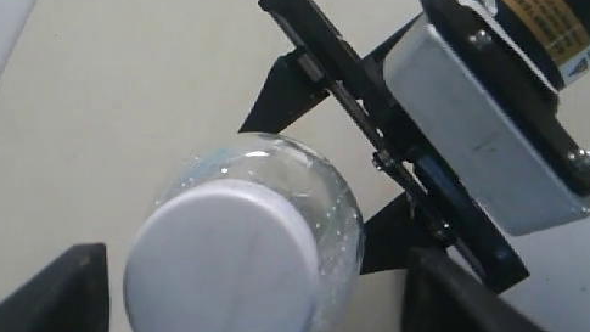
<question>How far is the fingertip position from the white bottle cap? Reply in plain English.</question>
<answer>I estimate 1.2 cm.</answer>
